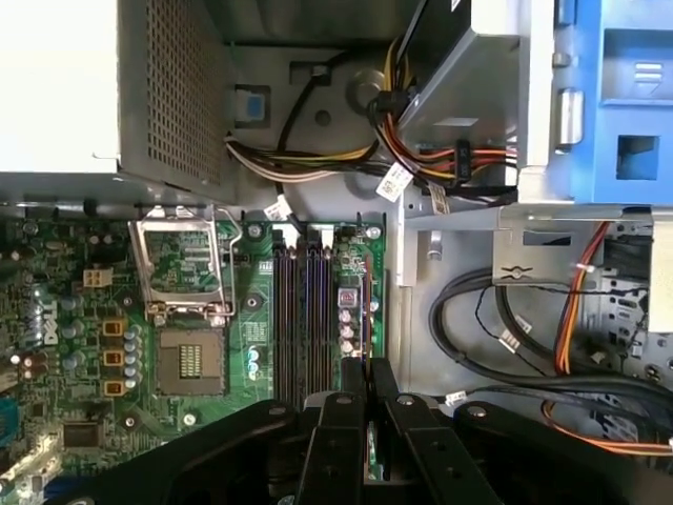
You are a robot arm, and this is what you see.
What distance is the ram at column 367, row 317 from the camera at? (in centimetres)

26.0 cm.

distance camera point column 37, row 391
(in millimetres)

250 mm.

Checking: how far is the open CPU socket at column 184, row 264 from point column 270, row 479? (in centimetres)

17.1 cm.

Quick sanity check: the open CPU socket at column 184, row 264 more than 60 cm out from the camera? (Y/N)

N.

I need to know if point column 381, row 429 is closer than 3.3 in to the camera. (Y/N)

N.

